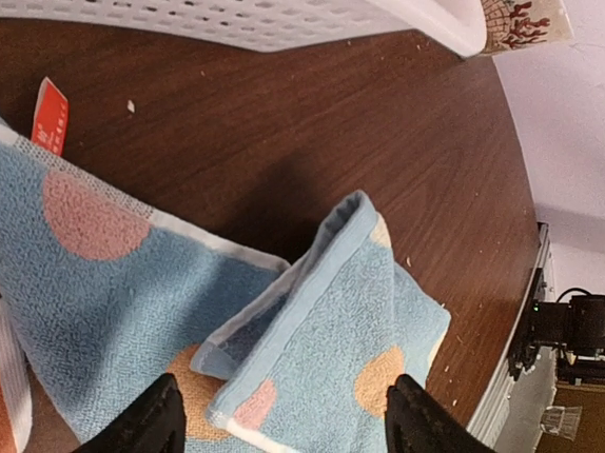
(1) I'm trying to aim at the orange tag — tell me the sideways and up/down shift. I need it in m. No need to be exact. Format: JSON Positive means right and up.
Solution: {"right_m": -0.08, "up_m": 0.07}
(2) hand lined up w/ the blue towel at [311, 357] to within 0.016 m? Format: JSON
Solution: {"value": false}
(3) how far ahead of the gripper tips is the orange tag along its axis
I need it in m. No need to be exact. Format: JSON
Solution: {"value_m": 0.05}
